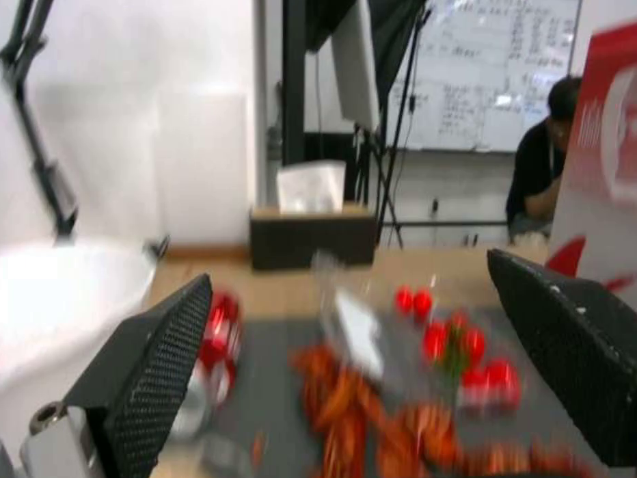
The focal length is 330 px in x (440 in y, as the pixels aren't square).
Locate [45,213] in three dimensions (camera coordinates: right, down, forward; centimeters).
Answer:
(-50.4, -3.5, 60.6)

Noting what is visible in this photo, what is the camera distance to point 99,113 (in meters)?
0.588

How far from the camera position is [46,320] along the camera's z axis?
344 millimetres

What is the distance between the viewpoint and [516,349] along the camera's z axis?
0.376 metres

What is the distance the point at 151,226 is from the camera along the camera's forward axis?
0.634m

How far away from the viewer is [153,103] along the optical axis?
594 millimetres

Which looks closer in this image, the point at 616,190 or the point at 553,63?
the point at 616,190

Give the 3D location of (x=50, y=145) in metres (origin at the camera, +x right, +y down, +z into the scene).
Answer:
(-0.479, -0.126, 0.588)

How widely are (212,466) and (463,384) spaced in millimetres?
225

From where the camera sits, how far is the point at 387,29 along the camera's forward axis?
116.0 cm

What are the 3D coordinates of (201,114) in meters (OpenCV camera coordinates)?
(-0.198, -0.157, 0.561)

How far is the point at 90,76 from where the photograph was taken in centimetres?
57.5

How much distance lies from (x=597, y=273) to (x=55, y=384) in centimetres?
55.7

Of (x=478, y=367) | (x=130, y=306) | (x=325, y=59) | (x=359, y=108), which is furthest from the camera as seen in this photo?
(x=325, y=59)

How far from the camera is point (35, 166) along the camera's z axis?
0.475 metres

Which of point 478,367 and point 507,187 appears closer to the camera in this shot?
point 478,367

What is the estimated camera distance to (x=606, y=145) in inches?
15.33

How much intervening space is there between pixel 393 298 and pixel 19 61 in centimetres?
56.5

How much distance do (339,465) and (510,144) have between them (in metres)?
2.752

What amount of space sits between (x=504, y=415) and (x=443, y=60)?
2.372 m

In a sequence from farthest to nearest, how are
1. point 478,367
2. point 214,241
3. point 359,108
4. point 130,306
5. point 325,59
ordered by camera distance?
point 325,59, point 359,108, point 214,241, point 478,367, point 130,306

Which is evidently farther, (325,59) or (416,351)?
(325,59)

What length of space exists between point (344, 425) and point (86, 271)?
0.306 metres
